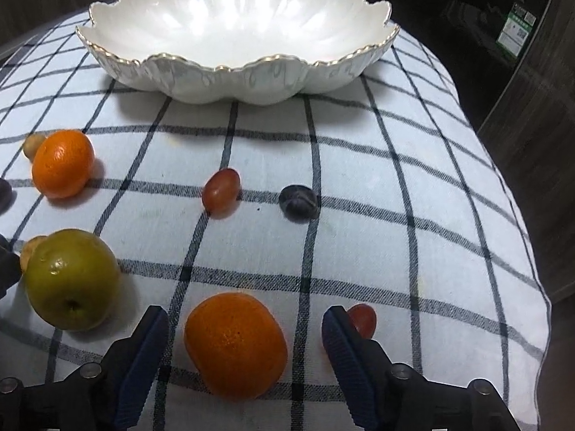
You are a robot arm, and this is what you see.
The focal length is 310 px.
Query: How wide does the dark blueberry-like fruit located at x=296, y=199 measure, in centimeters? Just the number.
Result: 2.2
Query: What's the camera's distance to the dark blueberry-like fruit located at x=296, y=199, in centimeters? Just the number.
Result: 16.6
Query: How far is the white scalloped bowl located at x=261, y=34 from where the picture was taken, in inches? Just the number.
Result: 11.1
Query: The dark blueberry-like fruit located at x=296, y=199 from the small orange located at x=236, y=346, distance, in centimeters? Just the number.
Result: 9.1
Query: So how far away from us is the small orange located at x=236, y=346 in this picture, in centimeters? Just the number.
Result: 10.4
